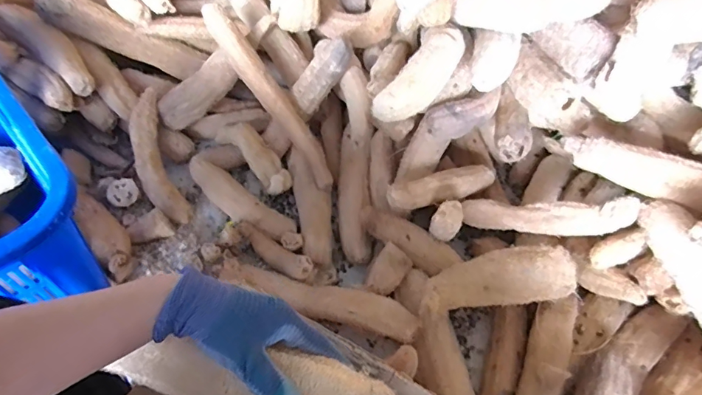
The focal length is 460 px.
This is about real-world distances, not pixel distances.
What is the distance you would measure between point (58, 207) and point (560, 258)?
2.618 ft

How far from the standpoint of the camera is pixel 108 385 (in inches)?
22.37

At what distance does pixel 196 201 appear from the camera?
3.590 ft

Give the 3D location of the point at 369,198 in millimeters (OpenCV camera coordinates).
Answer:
(41, 3, 1045)

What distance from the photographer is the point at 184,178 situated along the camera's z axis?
3.618ft

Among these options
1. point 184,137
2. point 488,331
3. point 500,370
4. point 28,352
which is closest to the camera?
point 28,352

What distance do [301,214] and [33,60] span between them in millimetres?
734

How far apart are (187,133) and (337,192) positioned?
40.9 cm

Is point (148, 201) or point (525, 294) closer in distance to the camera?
point (525, 294)

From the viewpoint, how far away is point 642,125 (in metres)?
0.92

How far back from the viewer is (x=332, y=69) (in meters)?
1.00

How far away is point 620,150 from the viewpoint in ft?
2.56

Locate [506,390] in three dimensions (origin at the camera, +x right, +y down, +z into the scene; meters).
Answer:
(0.266, 0.331, 0.790)

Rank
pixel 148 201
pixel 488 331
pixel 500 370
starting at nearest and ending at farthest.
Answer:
pixel 500 370 → pixel 488 331 → pixel 148 201

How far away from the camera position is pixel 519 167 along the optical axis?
3.732ft

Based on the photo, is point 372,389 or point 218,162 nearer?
point 372,389

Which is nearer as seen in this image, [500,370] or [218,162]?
[500,370]

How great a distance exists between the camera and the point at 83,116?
3.484 ft

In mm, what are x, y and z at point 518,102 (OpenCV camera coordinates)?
(325, -184, 930)

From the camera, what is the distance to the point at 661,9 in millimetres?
646

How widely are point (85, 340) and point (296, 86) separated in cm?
79.2

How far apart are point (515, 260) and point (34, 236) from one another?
737 millimetres

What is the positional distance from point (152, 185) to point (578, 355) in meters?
0.92
